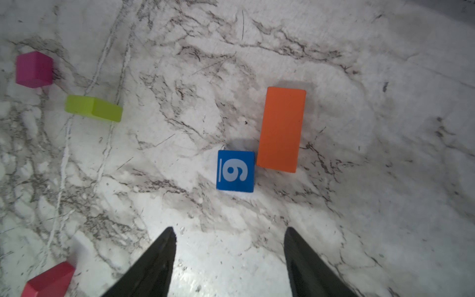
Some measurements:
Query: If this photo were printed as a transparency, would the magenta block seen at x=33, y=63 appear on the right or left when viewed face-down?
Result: right
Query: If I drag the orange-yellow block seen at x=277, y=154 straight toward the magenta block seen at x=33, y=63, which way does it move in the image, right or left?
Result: left
